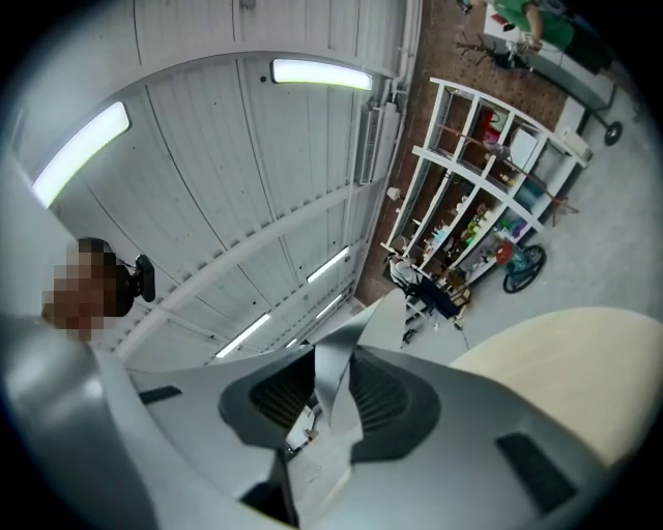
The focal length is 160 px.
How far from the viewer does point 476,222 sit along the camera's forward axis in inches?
71.70

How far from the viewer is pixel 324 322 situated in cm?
492.8

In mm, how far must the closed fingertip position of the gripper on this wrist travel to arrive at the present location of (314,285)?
4007

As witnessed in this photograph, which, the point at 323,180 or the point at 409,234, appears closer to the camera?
the point at 323,180

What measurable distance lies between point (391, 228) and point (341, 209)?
1.375m

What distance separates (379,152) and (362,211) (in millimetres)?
1558

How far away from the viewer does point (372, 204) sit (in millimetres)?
3521

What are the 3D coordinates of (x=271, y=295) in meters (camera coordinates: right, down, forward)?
(-1.266, 0.527, 3.008)

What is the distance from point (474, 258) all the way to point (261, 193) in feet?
11.740

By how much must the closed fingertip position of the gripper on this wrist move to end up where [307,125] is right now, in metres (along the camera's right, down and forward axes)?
(-0.301, -1.693, 1.271)

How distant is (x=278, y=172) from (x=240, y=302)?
2.127m

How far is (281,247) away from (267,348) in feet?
12.193

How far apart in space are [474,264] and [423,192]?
62.55 inches

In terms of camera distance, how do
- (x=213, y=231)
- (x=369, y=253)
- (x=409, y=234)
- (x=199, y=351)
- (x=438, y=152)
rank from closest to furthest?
(x=213, y=231) < (x=438, y=152) < (x=199, y=351) < (x=409, y=234) < (x=369, y=253)

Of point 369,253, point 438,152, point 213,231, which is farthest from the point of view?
point 369,253

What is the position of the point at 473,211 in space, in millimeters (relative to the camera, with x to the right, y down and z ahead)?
(2260, -942, 1922)

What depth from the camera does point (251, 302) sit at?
2.628 meters

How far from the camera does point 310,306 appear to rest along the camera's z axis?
484.4 cm

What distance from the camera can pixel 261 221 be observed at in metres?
1.821

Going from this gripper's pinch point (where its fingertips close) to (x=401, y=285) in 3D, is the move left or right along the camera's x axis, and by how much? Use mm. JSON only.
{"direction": "right", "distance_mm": 1183}

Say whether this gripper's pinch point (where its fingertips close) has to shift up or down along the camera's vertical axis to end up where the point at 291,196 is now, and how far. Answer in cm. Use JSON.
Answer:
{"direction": "up", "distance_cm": 103.9}

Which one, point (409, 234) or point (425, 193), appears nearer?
point (425, 193)

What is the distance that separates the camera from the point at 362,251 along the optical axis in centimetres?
483.8

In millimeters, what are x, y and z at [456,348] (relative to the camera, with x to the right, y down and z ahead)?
(1603, 1034, 1598)

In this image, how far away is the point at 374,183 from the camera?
293.9 centimetres

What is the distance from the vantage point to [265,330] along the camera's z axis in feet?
11.992

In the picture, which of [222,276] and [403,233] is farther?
[403,233]
